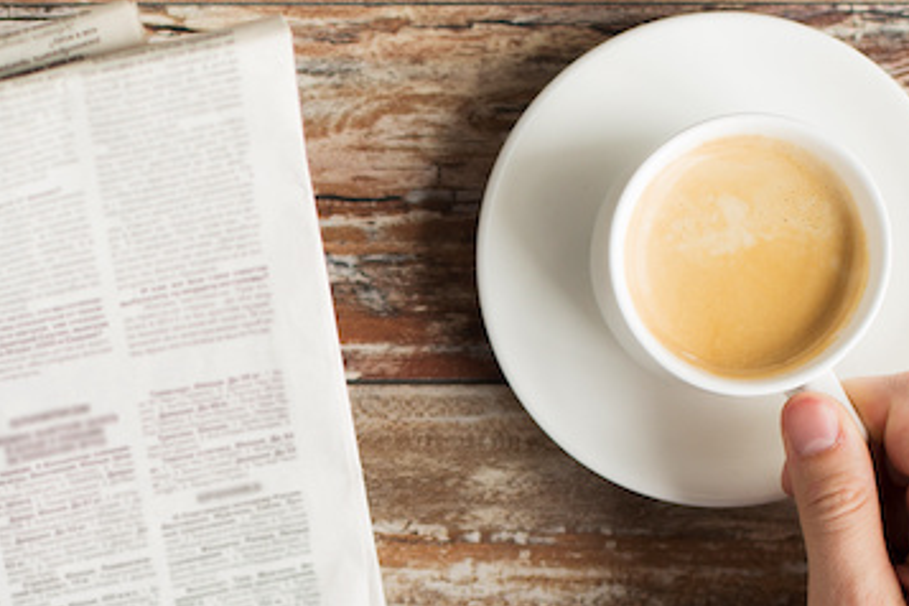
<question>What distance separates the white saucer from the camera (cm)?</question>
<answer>~49.8 cm</answer>
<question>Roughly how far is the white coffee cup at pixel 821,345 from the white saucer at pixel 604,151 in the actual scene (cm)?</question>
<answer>~9.3 cm</answer>
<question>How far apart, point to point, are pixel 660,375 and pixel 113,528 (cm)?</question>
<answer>~18.6 cm</answer>
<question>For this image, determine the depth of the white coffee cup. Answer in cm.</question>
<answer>~49.2 cm</answer>
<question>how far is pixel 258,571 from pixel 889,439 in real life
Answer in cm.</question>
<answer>~20.6 cm</answer>
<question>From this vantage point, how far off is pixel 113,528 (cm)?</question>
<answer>~50.5 cm</answer>
